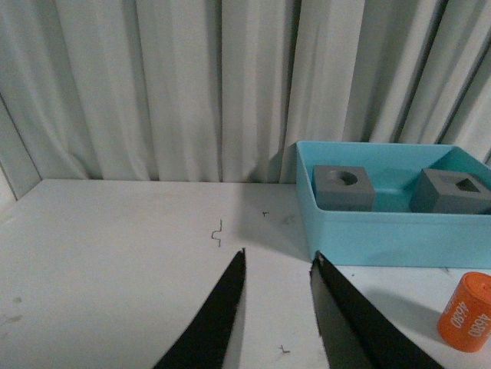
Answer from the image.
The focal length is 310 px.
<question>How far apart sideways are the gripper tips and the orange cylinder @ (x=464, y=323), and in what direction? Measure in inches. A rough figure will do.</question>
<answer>9 right</answer>
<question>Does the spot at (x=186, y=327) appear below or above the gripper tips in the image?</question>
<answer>below</answer>
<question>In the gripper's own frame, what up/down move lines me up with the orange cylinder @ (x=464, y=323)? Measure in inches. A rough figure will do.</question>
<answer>9 down</answer>
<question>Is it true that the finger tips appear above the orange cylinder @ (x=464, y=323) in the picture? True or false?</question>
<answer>true</answer>
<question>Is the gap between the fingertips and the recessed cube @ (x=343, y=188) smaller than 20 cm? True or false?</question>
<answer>false</answer>
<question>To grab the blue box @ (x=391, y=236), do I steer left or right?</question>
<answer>right</answer>
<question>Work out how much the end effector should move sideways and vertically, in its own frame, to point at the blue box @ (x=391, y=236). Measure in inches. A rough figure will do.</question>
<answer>8 right / 8 down</answer>
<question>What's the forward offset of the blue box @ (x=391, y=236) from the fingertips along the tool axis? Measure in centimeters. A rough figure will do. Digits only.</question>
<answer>25</answer>
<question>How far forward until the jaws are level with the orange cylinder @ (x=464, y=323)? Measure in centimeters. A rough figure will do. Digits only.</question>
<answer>14</answer>
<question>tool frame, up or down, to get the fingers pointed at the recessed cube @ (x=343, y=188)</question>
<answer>down</answer>
